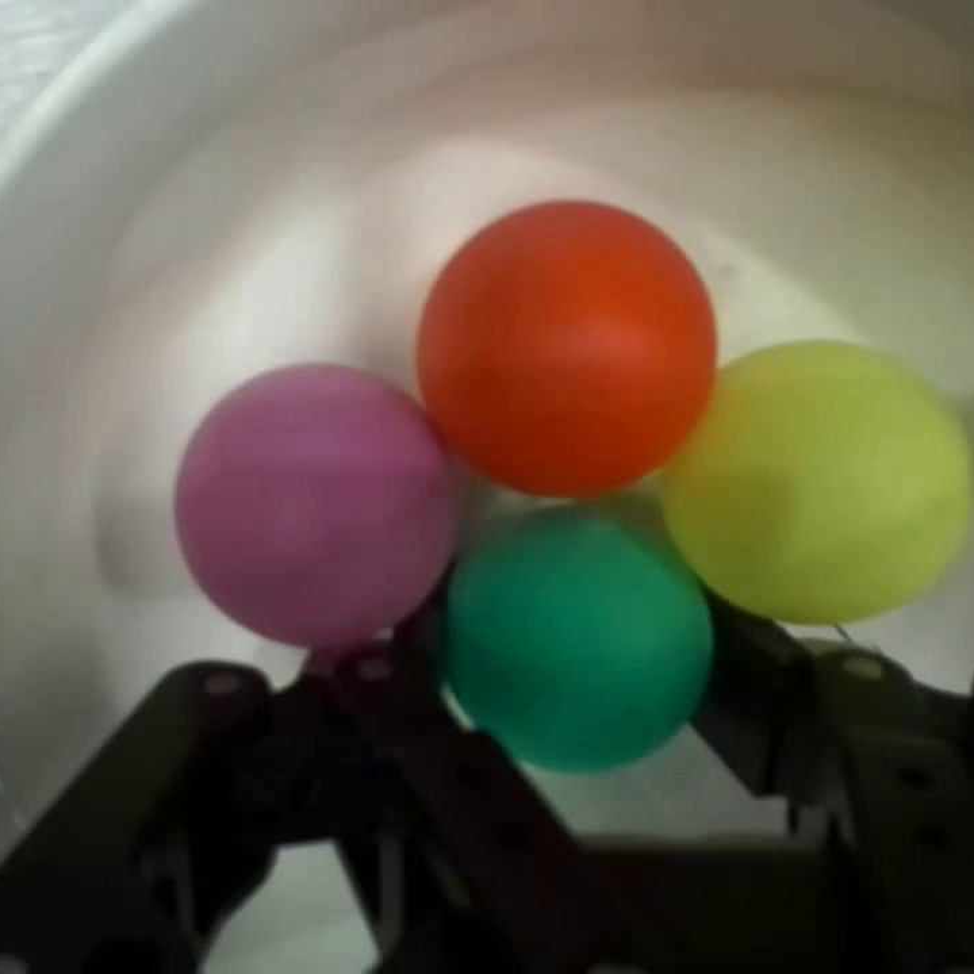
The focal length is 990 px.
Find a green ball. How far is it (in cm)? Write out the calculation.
Position in the image: (579, 662)
Opposite edges: (446, 634), (714, 647)
Apparent size = √((714 − 446)² + (647 − 634)²) = 268 px
True size ≈ 3.8 cm
Depth = focal length × true size / apparent size = 990 × 3.8 / 268 = 14.0 cm
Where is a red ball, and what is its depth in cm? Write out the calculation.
Position in the image: (568, 348)
Opposite edges: (416, 342), (717, 356)
Apparent size = √((717 − 416)² + (356 − 342)²) = 301 px
True size ≈ 4.0 cm
Depth = focal length × true size / apparent size = 990 × 4.0 / 301 = 13.2 cm
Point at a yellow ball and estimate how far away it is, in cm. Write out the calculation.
Position in the image: (816, 479)
Opposite edges: (749, 612), (899, 362)
Apparent size = √((899 − 749)² + (612 − 362)²) = 292 px
True size ≈ 3.8 cm
Depth = focal length × true size / apparent size = 990 × 3.8 / 292 = 12.9 cm
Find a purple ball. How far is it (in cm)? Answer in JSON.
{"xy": [317, 505], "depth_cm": 13.4}
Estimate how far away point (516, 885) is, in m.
0.081
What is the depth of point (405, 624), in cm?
14.3
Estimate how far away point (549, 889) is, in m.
0.080
